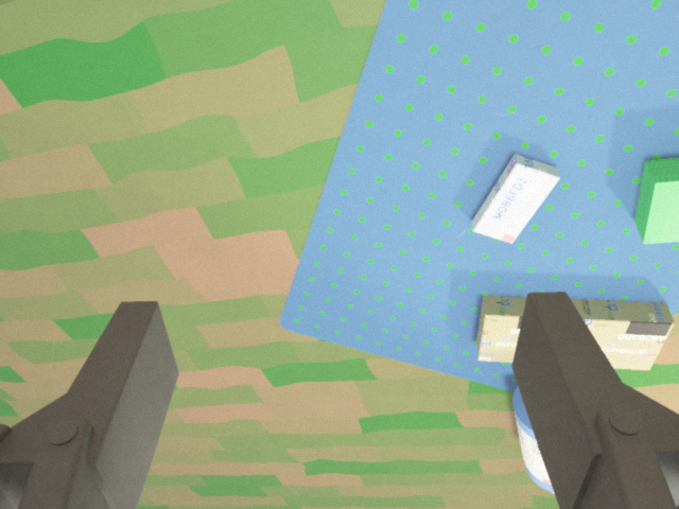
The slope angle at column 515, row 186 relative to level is 0 deg.
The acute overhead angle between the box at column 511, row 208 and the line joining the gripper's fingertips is 72 deg.
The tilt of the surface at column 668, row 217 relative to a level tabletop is 0 deg.
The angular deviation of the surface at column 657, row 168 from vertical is 0 deg.
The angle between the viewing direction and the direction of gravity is 45 deg.
